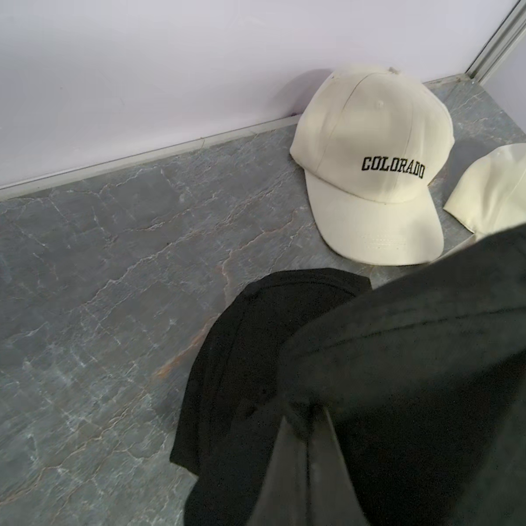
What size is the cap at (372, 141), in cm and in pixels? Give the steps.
True size: about 20.0 cm
Edges: (360, 261), (380, 68)
Apparent size = sqrt((380 - 360)^2 + (261 - 68)^2) = 194 px
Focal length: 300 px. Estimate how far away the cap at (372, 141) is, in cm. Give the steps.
Depth = focal length * true size / apparent size = 300 * 20.0 / 194 = 30.9 cm
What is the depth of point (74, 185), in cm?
28.1
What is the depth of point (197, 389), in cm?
20.2
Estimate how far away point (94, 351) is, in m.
0.233
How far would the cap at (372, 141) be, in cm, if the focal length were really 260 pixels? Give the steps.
Depth = focal length * true size / apparent size = 260 * 20.0 / 194 = 26.8 cm
